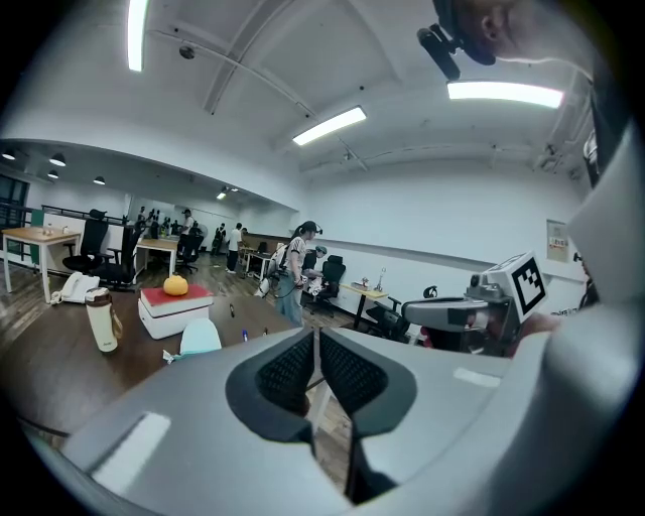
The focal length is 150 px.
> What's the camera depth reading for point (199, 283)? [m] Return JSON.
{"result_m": 2.72}
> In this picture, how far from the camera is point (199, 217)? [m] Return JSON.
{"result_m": 4.75}
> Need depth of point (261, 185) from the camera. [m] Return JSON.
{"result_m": 3.03}
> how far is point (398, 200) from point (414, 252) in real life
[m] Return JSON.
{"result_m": 0.95}
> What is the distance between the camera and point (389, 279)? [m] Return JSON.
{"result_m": 2.43}
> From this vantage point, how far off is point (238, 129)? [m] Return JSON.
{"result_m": 2.35}
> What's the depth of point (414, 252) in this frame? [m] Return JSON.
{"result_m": 2.22}
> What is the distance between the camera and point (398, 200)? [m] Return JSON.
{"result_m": 2.38}
